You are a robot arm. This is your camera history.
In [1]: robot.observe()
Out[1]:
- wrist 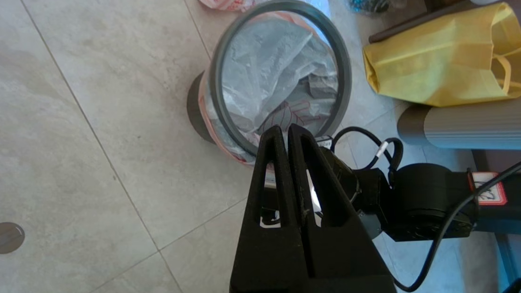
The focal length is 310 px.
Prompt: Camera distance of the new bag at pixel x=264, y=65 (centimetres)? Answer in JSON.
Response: {"answer_cm": 51.1}

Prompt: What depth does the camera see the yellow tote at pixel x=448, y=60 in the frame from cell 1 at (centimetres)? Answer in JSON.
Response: {"answer_cm": 76.8}

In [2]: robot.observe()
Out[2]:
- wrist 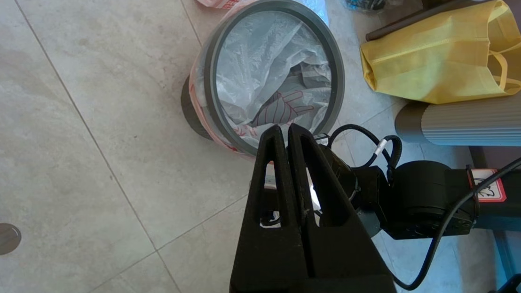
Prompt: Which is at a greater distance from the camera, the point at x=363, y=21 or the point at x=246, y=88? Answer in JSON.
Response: {"answer": "point at x=363, y=21"}

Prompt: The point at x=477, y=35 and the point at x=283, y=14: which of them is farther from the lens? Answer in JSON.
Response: {"answer": "point at x=477, y=35"}

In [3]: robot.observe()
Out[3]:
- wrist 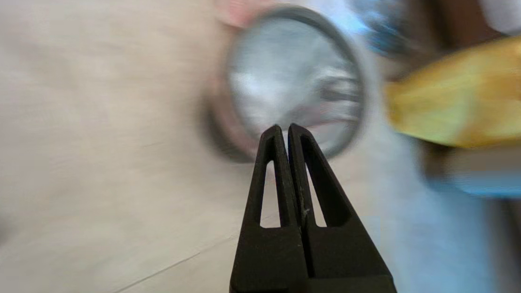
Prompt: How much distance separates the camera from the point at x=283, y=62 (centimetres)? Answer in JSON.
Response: {"answer_cm": 49.3}

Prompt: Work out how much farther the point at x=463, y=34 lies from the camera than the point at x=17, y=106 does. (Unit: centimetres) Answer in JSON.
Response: {"answer_cm": 47.4}

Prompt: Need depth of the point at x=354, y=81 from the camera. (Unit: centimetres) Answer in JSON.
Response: {"answer_cm": 53.0}

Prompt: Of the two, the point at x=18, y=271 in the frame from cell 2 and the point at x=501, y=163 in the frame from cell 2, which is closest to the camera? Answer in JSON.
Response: {"answer": "point at x=18, y=271 in the frame from cell 2"}

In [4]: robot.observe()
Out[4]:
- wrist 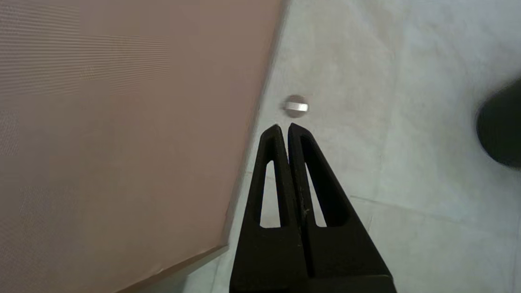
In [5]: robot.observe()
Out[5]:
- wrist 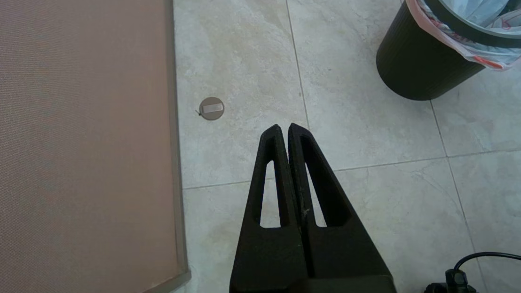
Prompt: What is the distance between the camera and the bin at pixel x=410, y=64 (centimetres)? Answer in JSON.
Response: {"answer_cm": 62.8}

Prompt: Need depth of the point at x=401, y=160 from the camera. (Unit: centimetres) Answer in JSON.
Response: {"answer_cm": 68.9}

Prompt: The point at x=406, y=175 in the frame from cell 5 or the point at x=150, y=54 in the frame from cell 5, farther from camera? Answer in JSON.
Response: {"answer": "point at x=406, y=175 in the frame from cell 5"}

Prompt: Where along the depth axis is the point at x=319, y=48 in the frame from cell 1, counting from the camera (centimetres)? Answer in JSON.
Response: {"answer_cm": 52.2}

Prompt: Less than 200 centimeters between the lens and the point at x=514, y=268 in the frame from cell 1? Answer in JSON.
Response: {"answer": true}

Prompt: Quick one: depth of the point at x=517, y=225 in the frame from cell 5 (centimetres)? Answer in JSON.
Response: {"answer_cm": 64.7}

